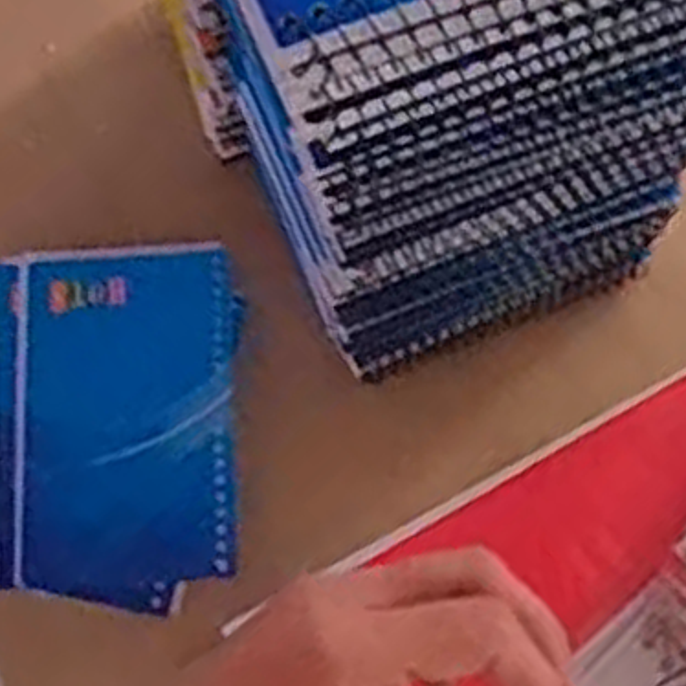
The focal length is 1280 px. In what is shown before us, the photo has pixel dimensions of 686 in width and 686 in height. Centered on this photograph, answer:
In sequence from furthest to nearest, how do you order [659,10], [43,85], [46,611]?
1. [43,85]
2. [46,611]
3. [659,10]

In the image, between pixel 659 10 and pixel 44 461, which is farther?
pixel 44 461

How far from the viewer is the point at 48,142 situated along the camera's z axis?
569 millimetres

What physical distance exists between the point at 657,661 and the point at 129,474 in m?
0.210

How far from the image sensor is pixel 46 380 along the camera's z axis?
517mm

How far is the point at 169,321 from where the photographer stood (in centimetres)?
51.6

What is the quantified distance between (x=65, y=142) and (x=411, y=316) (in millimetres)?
196

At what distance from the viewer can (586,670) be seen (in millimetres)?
468

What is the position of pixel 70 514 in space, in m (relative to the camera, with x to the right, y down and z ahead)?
(-0.103, 0.065, 0.500)

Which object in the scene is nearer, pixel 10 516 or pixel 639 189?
pixel 639 189

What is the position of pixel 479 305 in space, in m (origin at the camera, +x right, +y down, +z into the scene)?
(0.052, -0.014, 0.482)

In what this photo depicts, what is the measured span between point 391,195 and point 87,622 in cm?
23.3

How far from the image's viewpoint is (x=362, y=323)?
44.7 centimetres

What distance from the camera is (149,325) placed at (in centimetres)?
51.7

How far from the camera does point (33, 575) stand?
49.7 cm

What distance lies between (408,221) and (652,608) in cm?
19.1

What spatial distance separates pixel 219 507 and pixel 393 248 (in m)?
0.153

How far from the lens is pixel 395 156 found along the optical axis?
0.327 m

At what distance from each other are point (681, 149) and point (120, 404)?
0.783ft

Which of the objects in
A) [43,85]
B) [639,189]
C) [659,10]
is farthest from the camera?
[43,85]

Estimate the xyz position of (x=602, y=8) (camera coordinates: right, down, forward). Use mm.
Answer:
(60, -77, 291)

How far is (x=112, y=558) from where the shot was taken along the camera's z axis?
0.496 metres

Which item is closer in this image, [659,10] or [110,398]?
[659,10]
